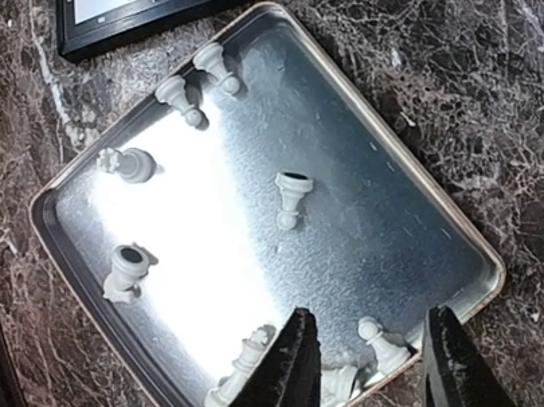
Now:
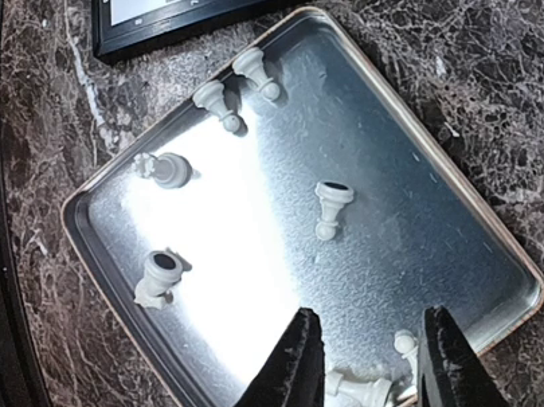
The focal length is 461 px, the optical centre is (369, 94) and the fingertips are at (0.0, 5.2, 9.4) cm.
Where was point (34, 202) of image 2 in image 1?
[2, 201]
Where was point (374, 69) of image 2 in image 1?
[330, 61]
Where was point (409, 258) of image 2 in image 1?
[369, 246]
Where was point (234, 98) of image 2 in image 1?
[195, 93]
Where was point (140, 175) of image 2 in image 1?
[106, 170]
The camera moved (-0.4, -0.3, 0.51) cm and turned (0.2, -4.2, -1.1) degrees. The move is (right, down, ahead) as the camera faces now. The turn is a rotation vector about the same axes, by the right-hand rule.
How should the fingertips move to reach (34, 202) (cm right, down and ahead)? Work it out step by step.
In image 1: (2, 201)
Lens distortion: too large to triangulate
Depth by eye ≈ 20.6 cm
Right of the camera ≈ -18.7 cm
Down from the camera ≈ 6.0 cm
Offset = (right, down, depth) - fingertips = (-18.7, 6.0, 20.6) - (0.0, 5.2, 9.4) = (-18.7, 0.8, 11.2) cm
Would the fingertips close on that exact spot? no
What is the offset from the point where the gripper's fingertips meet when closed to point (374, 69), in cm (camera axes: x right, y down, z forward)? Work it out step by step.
In image 1: (330, 61)
Lens distortion: small
Corrected for the turn = (330, 61) rotated by (-0.2, 4.2, 1.1) degrees = (365, 62)
Shift in x = 365 - 374 = -9 px, too small to triangulate
Depth by eye ≈ 19.9 cm
Right of the camera = (x - centre x) · depth / focal length = (374 - 369) · 19.9 / 461 = 0.2 cm
Down from the camera = (y - centre y) · depth / focal length = (69 - 94) · 19.9 / 461 = -1.1 cm
Offset = (right, down, depth) - fingertips = (0.2, -1.1, 19.9) - (0.0, 5.2, 9.4) = (0.2, -6.3, 10.5) cm
Would the fingertips close on that exact spot? no
